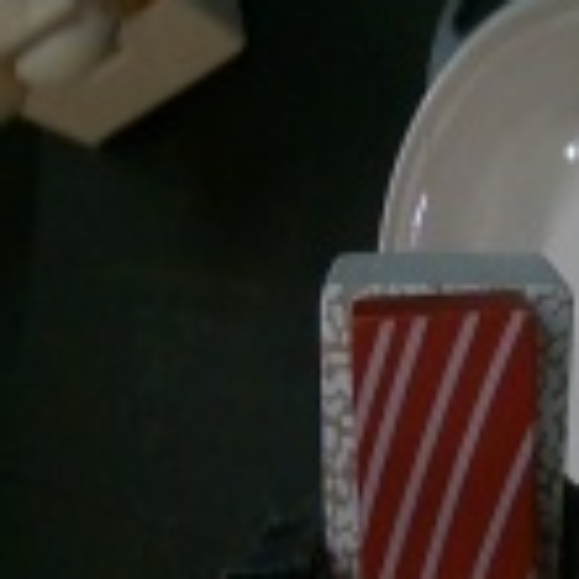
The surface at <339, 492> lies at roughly 114 mm from the camera.
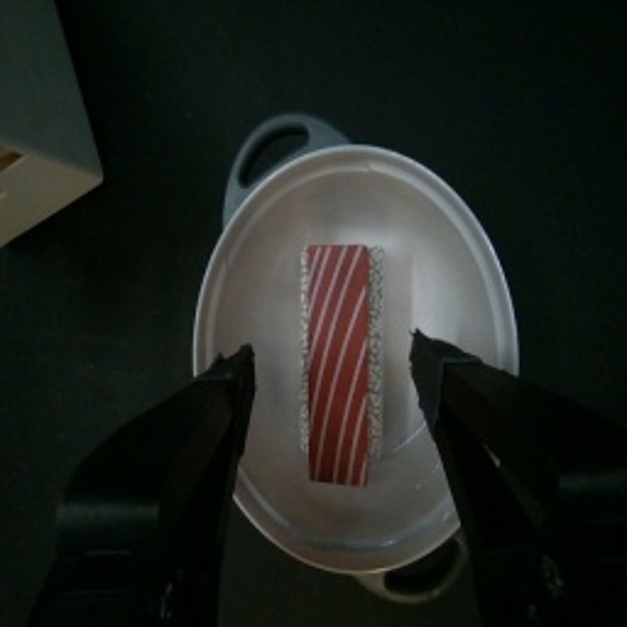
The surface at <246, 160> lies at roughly 154 mm from the camera.
